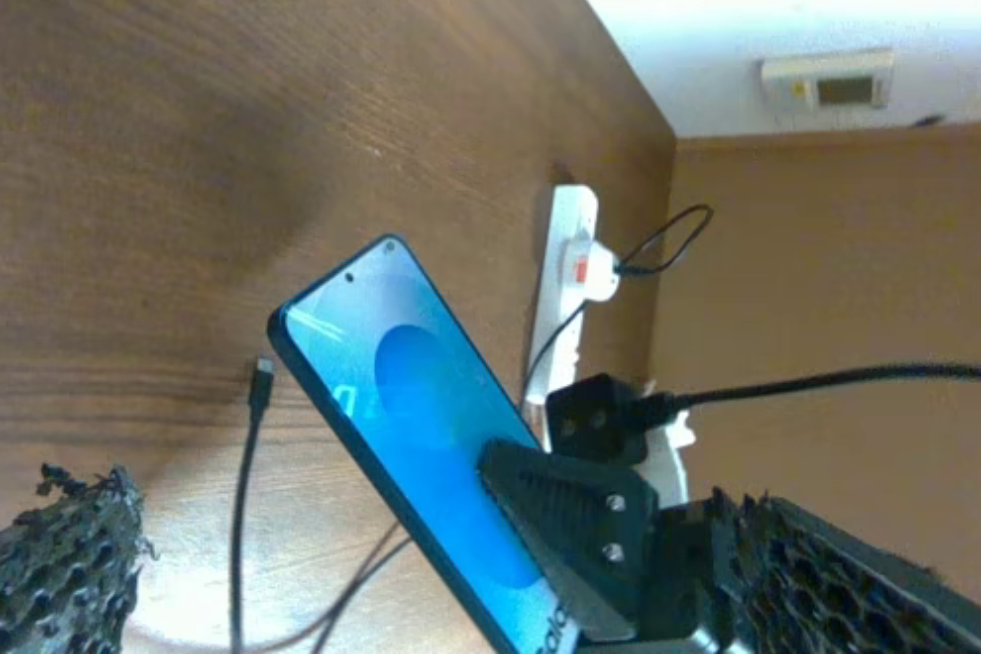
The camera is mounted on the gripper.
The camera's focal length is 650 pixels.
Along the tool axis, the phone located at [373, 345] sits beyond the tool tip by 0.113m.
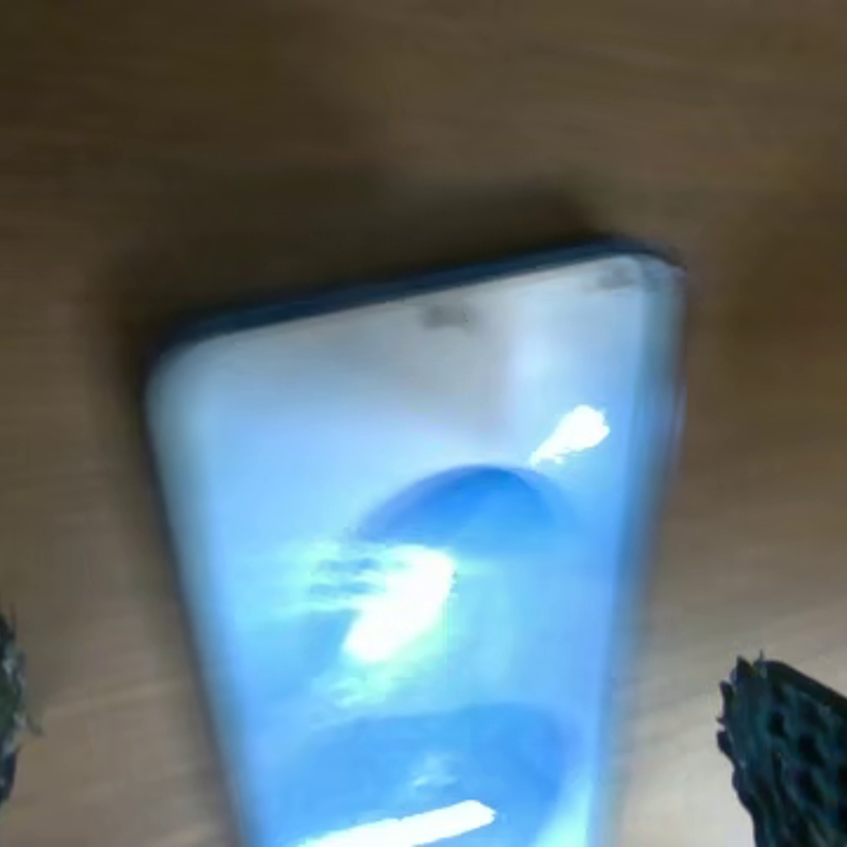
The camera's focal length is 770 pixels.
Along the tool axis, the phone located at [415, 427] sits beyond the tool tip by 0.032m.
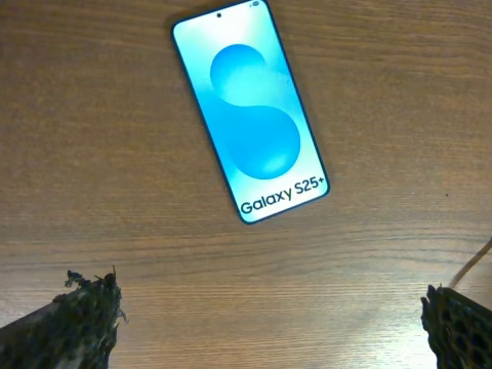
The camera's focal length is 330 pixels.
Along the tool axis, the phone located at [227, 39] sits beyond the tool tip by 0.196m.
